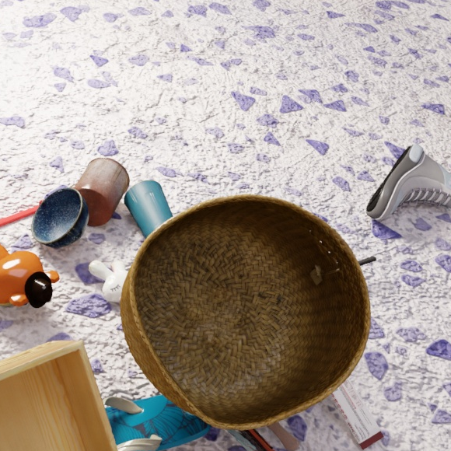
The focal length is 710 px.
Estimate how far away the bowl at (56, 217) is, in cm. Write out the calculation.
Opposite edges: (60, 188), (60, 247)
Physical size ≈ 10.6 cm
Size in the image = 247 − 188 = 59 px
Distance = focal length × physical size / size in the image = 710 × 10.6 / 59 = 127.6 cm
